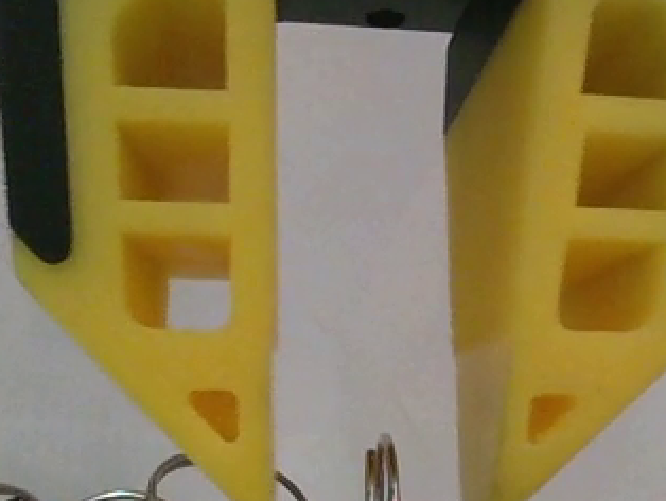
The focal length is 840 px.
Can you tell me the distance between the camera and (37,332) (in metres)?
0.28

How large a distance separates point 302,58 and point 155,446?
0.24 m

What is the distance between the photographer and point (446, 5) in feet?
0.44

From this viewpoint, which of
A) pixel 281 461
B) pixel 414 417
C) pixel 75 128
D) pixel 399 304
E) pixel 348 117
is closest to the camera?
pixel 75 128

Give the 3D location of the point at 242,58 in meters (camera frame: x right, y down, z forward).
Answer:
(-0.009, -0.018, 0.081)

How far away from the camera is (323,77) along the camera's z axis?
430 millimetres

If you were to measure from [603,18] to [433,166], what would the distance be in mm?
325

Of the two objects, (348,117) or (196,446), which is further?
(348,117)

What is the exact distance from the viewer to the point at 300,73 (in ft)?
1.40

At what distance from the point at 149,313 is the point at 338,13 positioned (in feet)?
0.22

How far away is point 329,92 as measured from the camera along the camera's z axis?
423 millimetres

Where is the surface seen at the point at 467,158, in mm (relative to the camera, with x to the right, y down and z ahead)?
(19, -13, 116)

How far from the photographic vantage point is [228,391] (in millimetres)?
87

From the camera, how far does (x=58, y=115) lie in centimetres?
8.1

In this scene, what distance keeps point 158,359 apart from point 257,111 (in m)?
0.03

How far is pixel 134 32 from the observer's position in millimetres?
84

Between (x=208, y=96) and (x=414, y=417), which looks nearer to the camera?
(x=208, y=96)
